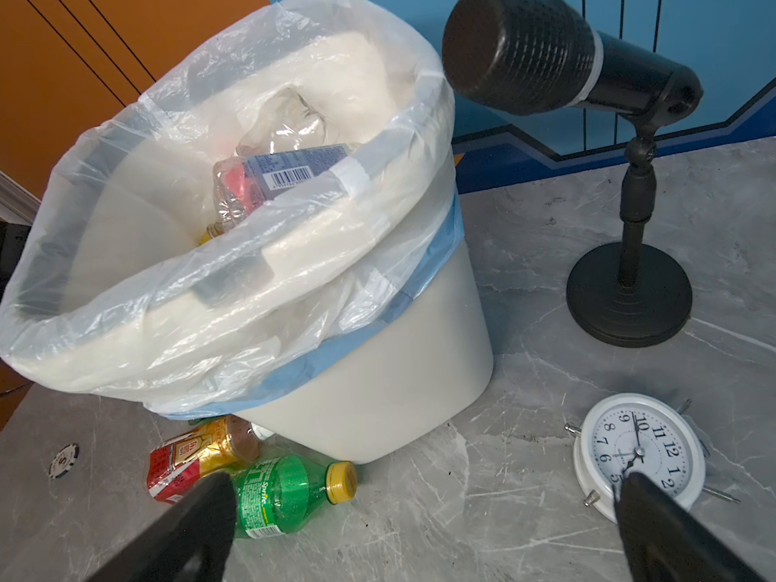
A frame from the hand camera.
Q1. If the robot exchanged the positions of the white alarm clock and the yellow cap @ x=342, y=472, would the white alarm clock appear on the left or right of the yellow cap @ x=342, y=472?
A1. Left

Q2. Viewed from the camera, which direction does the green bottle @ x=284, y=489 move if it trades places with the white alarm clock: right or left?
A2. Right

